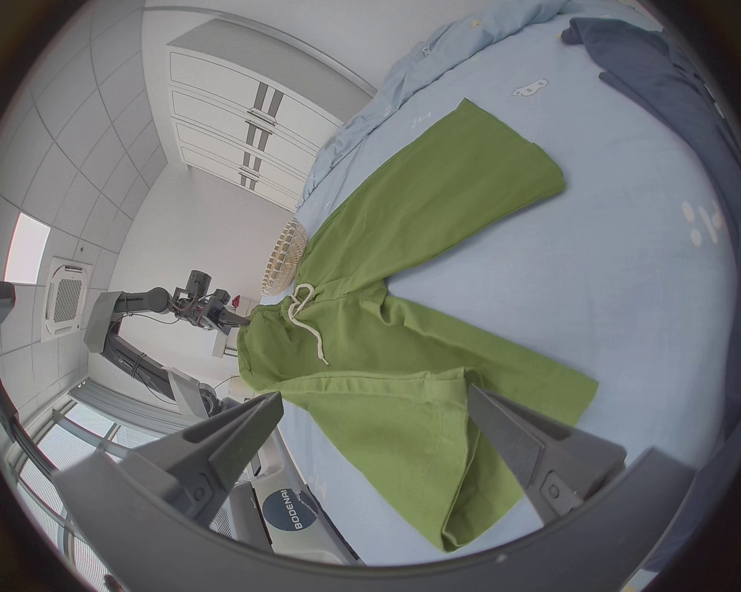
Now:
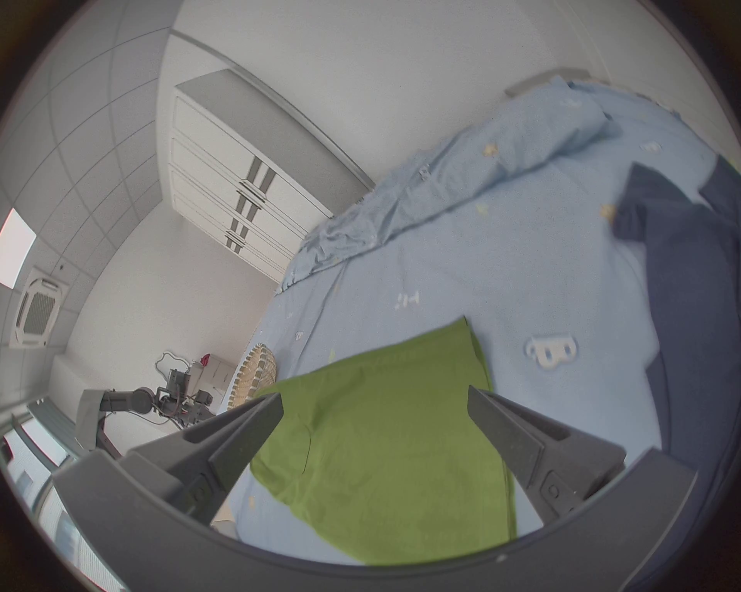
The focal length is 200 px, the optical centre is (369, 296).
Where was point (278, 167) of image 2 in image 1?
[285, 87]
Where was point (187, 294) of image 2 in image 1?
[210, 242]
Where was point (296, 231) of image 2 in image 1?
[310, 150]
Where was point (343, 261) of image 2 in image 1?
[361, 139]
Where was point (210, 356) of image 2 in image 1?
[240, 297]
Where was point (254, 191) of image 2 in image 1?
[263, 117]
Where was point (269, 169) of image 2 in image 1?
[275, 91]
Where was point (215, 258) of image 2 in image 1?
[231, 199]
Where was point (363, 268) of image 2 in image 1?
[381, 130]
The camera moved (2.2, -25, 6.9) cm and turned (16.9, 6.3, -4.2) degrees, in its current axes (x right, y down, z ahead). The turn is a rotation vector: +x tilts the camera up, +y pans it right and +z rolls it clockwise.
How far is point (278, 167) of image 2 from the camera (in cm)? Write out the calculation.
Match in image 1: (285, 87)
Lens distortion: too large to triangulate
Depth by eye ≈ 103.5 cm
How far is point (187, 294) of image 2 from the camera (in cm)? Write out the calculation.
Match in image 1: (210, 242)
Lens distortion: too large to triangulate
Depth by eye ≈ 235.8 cm
